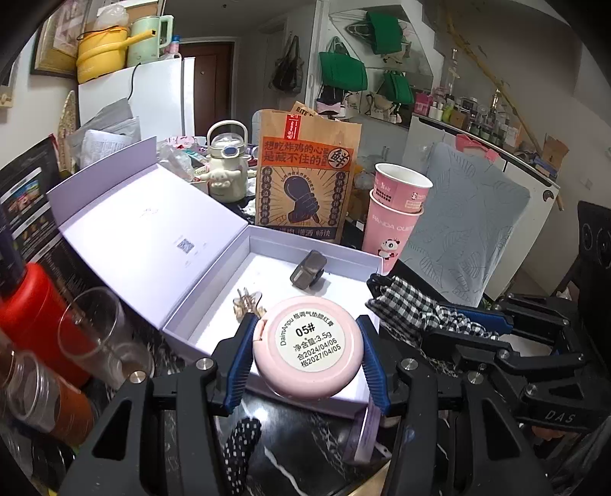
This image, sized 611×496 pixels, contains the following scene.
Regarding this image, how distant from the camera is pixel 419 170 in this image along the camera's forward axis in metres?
1.50

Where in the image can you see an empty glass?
(96,336)

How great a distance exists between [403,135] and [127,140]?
2.18 meters

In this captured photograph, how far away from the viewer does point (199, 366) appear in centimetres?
7.4

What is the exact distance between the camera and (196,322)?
0.28 metres

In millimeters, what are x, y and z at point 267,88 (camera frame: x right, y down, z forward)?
(-436, -2017, 2233)

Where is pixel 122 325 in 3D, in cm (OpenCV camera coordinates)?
(-17.2, 6.3, 16.6)

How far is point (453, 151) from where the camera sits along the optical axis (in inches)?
27.83

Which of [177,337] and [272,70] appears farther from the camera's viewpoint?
[272,70]

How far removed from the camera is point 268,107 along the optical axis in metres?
2.37

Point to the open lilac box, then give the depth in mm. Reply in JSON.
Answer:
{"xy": [267, 244], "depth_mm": 390}

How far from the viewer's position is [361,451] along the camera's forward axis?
0.15 metres

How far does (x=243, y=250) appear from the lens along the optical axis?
0.38 m

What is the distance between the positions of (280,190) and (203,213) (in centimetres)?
12.6

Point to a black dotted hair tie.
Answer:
[239, 446]

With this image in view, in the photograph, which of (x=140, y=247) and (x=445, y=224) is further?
(x=445, y=224)

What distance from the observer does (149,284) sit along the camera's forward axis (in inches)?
9.08

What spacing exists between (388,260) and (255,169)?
52.9cm

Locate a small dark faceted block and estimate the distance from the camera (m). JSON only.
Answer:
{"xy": [308, 269], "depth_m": 0.328}

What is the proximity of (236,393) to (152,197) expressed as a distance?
0.34m

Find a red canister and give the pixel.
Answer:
(34,317)

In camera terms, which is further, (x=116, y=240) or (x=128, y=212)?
(x=128, y=212)

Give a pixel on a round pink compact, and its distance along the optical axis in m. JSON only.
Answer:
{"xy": [308, 346], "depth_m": 0.092}
